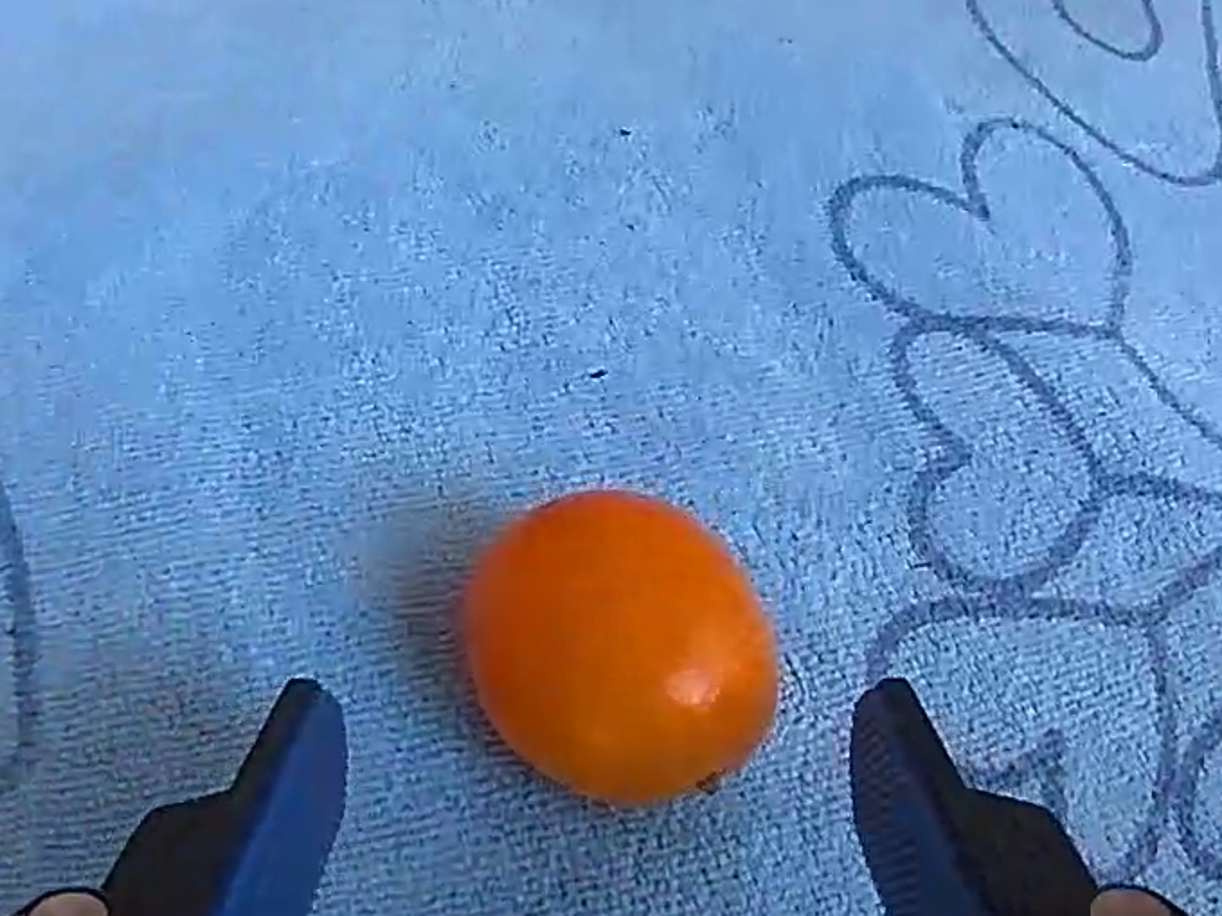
Wider than 0.84 inches? I mean the tomato at 616,641.
[A] Yes
[B] No
Answer: A
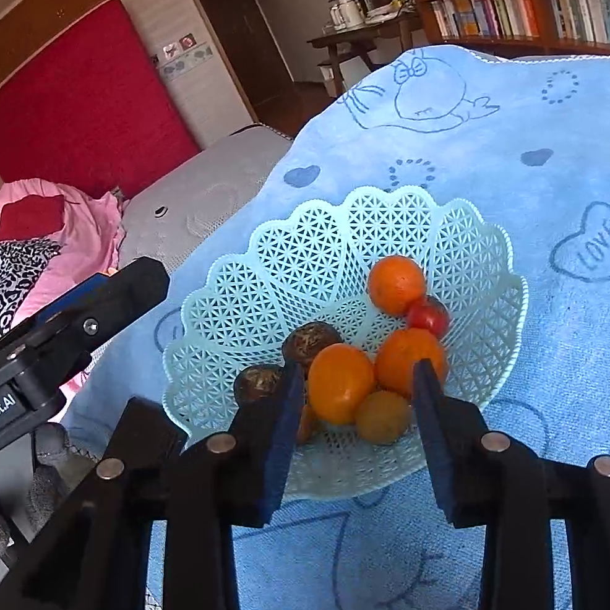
Wider than 3 inches? I mean the orange at 342,374.
[A] Yes
[B] No
Answer: B
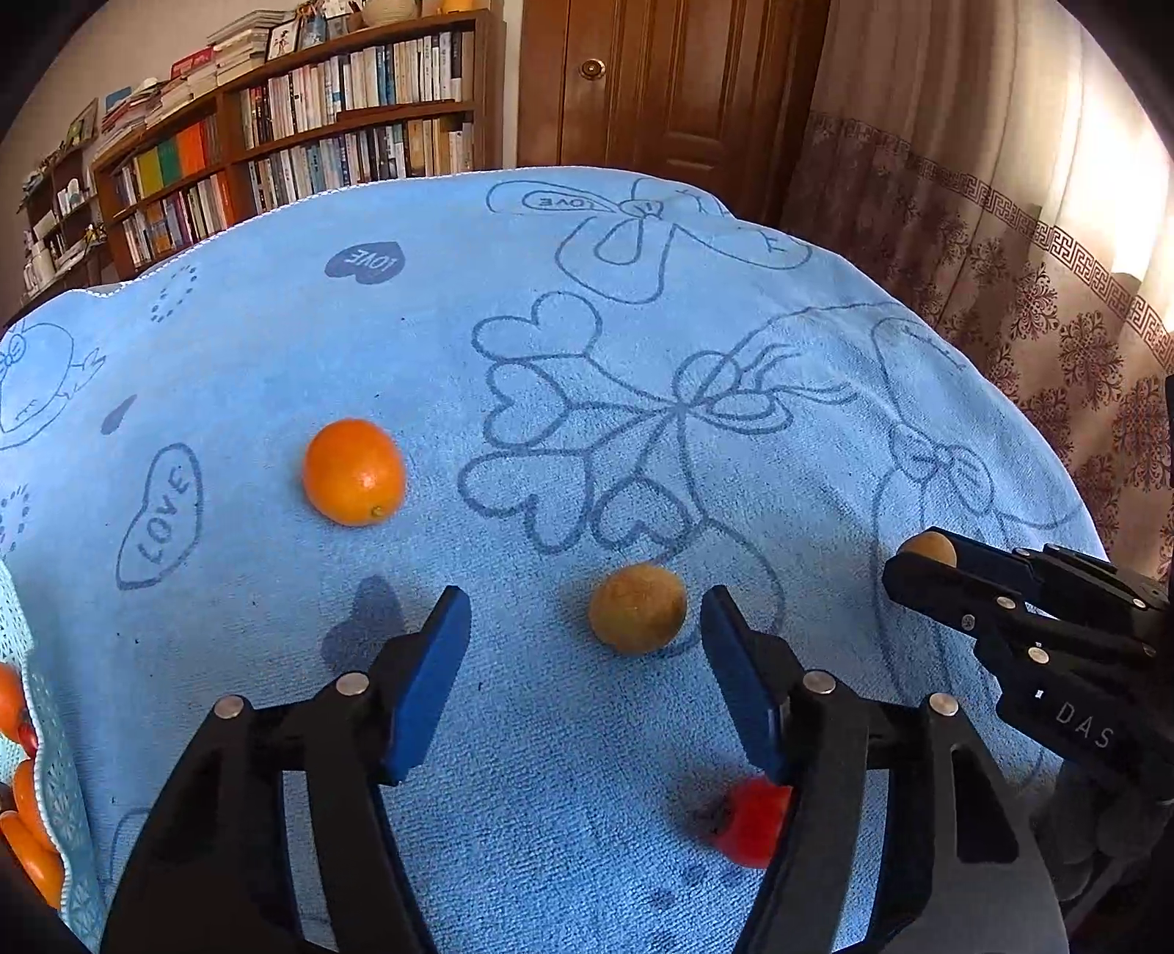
Wider than 2 inches? I mean the brownish round fruit at 637,607.
[A] Yes
[B] No
Answer: B
